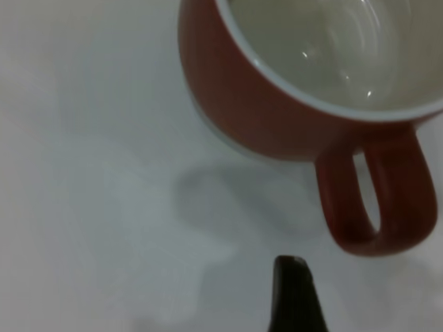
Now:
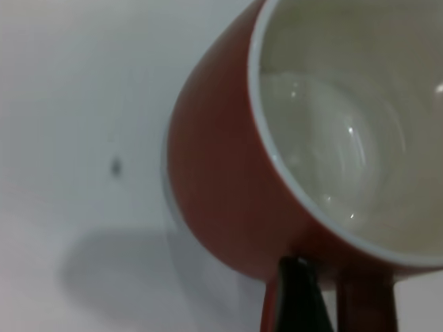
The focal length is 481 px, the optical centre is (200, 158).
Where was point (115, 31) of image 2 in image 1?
out of view
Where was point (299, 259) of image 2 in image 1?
on the gripper
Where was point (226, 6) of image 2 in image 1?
out of view
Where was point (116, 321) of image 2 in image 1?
out of view
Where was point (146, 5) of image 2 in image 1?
out of view
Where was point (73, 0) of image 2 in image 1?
out of view
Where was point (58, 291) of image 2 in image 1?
out of view
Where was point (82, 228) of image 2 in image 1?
out of view
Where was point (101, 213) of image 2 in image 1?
out of view
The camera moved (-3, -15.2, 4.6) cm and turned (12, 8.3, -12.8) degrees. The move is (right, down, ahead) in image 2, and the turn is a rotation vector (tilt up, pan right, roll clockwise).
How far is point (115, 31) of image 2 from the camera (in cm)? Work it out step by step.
Same point in image 1: out of view, so can't triangulate
Depth ≈ 19.5 cm
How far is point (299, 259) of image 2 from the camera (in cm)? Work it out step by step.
Same point in image 1: it moves with the camera, so can't triangulate
Depth ≈ 12.0 cm
